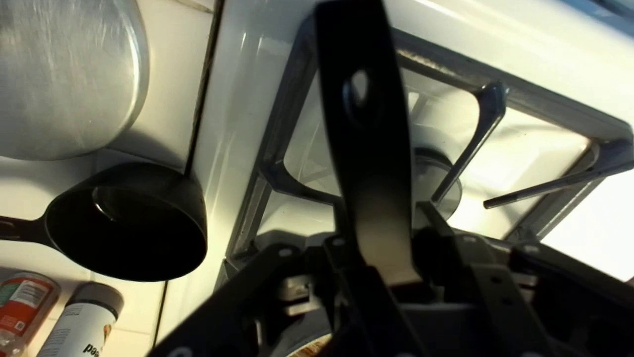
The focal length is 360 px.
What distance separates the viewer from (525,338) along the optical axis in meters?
0.074

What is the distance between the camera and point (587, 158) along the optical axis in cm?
28.5

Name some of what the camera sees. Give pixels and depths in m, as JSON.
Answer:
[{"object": "white-labelled jar", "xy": [81, 325], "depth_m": 0.303}, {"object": "red-labelled jar", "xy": [25, 310], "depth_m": 0.299}, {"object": "table", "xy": [173, 94], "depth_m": 0.231}]

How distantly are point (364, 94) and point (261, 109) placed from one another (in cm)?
14.5

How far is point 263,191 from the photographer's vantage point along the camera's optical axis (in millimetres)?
285

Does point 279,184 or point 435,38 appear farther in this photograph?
point 279,184

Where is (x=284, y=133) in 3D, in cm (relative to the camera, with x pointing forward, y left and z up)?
(25.6, 2.5, 3.4)

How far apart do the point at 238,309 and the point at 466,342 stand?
5.6 centimetres

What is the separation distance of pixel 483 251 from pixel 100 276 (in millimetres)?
328

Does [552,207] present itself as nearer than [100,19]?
No

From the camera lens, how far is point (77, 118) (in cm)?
21.0

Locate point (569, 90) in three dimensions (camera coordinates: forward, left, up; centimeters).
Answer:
(23.8, -16.4, 5.9)

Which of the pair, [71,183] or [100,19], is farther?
[71,183]

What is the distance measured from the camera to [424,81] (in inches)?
10.04

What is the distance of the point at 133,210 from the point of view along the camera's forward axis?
0.904 ft

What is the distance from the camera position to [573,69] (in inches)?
9.01

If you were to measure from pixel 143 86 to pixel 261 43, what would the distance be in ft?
0.242

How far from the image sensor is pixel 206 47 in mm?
215
